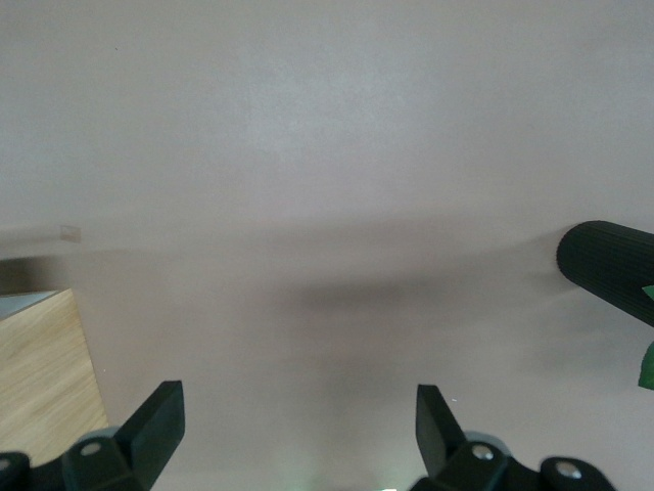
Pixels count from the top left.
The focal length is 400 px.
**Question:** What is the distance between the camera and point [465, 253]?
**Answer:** 56.0 cm

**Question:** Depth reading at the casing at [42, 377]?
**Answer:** 51.3 cm

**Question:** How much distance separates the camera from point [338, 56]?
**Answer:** 50.3 cm

